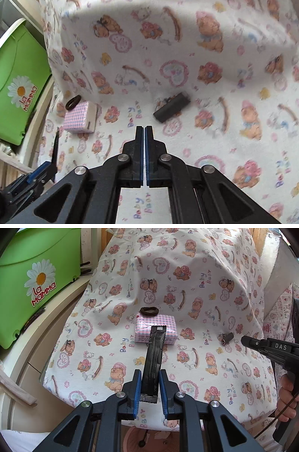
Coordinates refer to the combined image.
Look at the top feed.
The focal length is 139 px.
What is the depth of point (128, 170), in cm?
7.0
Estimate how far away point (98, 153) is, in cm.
20.0
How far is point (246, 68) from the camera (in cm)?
12.7
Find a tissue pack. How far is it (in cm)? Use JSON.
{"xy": [79, 119], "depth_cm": 22.1}
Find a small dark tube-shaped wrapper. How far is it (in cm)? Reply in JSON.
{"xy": [172, 107], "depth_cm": 17.1}
